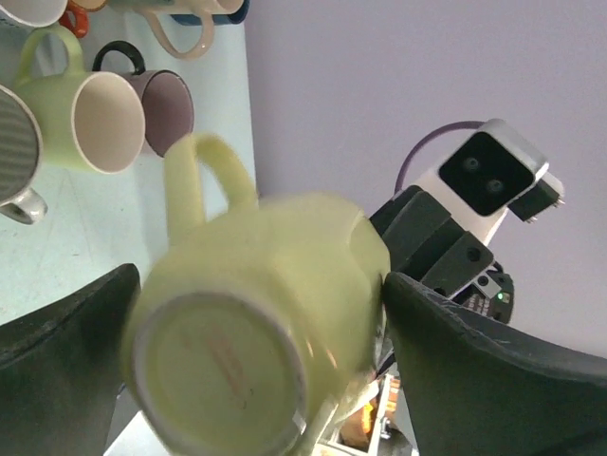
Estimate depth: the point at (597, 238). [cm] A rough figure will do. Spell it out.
Seventy-two centimetres.

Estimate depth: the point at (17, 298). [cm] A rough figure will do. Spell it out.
Thirty-seven centimetres.

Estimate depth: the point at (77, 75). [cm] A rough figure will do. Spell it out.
Thirty centimetres.

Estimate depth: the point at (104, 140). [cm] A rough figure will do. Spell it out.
Thirty-five centimetres.

